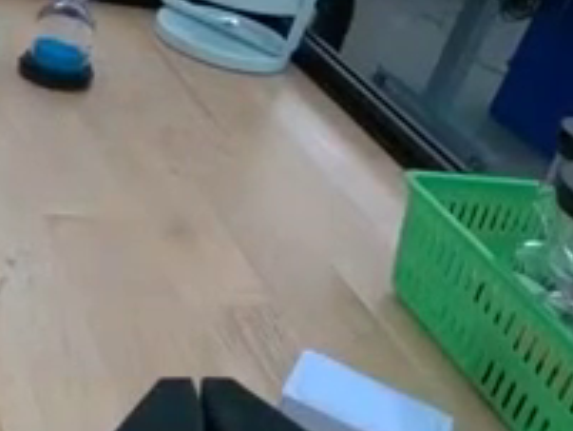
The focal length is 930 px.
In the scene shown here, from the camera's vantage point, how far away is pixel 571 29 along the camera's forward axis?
3.08 meters

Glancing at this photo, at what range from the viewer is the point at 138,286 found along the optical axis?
0.39m

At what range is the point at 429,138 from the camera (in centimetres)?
60.4

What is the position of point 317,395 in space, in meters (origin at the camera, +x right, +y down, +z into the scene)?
(0.010, 0.065, 0.342)

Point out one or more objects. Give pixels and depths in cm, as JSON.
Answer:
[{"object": "white block", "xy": [369, 418], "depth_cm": 34.1}]

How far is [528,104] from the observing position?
321.0 centimetres

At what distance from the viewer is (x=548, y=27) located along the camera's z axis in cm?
314.7

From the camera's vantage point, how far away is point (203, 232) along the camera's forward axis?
45.2 centimetres

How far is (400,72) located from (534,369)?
3060 mm

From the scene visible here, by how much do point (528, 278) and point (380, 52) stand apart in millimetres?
3148

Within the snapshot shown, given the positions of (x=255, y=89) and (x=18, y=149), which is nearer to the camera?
(x=18, y=149)

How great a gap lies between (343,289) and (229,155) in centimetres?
12.7

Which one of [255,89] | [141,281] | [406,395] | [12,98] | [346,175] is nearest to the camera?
[406,395]

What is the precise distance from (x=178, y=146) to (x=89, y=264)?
0.482ft

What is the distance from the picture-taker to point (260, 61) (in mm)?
661

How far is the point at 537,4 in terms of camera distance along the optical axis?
317.2 centimetres

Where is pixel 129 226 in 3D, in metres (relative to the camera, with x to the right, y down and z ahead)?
(-0.074, 0.005, 0.430)

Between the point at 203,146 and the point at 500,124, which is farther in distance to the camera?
the point at 500,124
